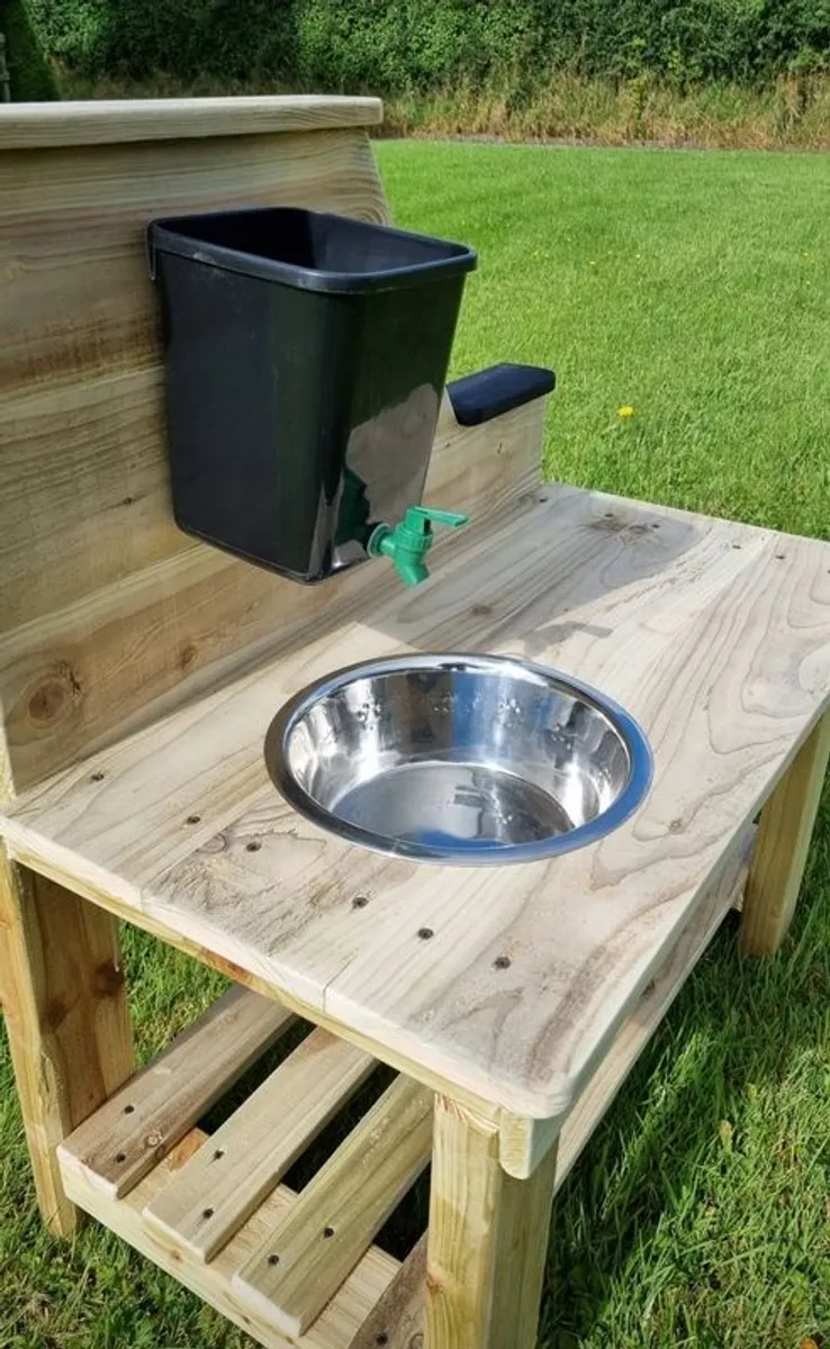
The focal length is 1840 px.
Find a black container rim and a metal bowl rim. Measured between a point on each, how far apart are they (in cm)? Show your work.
Black container rim: pixel (296, 274), depth ≈ 120.7 cm
Metal bowl rim: pixel (443, 851), depth ≈ 124.9 cm
Offset across the image ≈ 39.5 cm
Depth offset = 124.9 - 120.7 = 4.2 cm
Total distance = √(offset across the image² + depth offset²) = √(39.5² + 4.2²) = 39.7 cm
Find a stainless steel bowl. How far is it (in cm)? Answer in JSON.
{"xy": [459, 758], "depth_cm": 155.5}
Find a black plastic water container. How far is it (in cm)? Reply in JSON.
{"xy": [299, 378], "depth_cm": 124.7}
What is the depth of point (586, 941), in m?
1.173
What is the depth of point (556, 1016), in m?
1.120
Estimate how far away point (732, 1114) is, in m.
1.702
